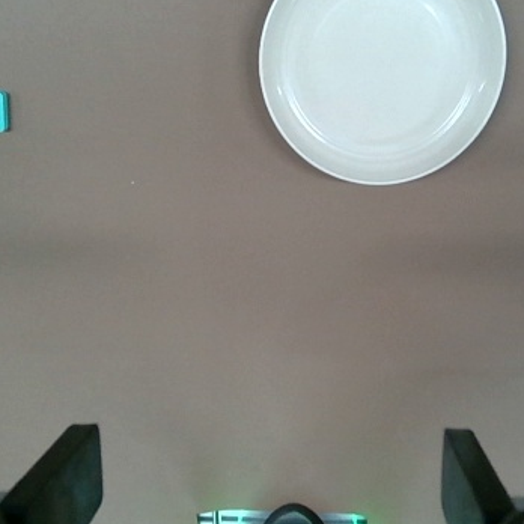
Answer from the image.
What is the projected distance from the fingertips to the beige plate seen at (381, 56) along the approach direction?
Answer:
About 33.8 centimeters.
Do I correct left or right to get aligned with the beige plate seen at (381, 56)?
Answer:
Right.
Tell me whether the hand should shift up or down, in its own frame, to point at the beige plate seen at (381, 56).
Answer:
Up.
